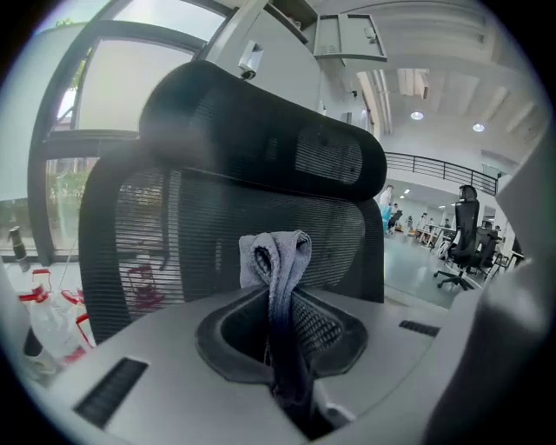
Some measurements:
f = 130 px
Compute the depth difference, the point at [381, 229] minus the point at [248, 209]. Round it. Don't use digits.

eleven centimetres

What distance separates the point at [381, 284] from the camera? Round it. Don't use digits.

twenty-four centimetres

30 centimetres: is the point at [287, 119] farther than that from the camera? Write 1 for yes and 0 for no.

0

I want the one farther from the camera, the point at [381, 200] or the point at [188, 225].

the point at [381, 200]

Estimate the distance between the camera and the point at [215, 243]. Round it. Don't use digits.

sixteen centimetres

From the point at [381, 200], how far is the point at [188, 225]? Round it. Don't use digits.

four hundred eighty centimetres

